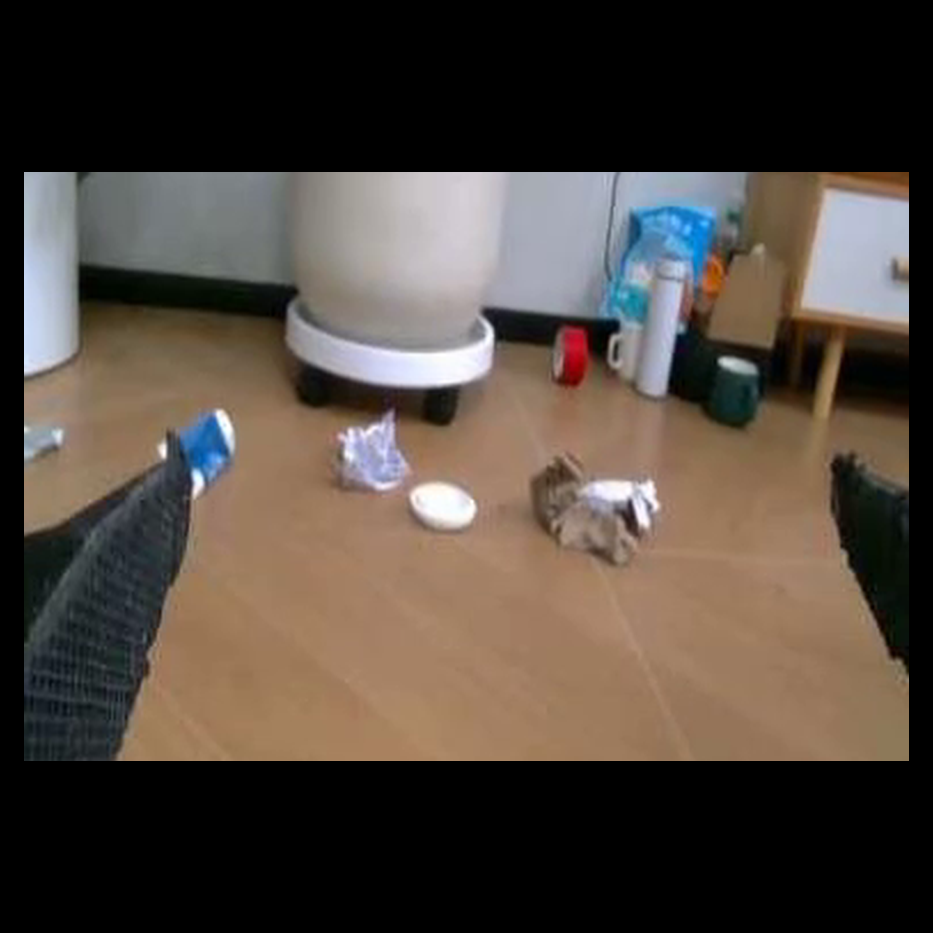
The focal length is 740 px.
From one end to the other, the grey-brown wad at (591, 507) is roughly one hundred seventy-eight millimetres.
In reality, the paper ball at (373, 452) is ninety-four millimetres wide.
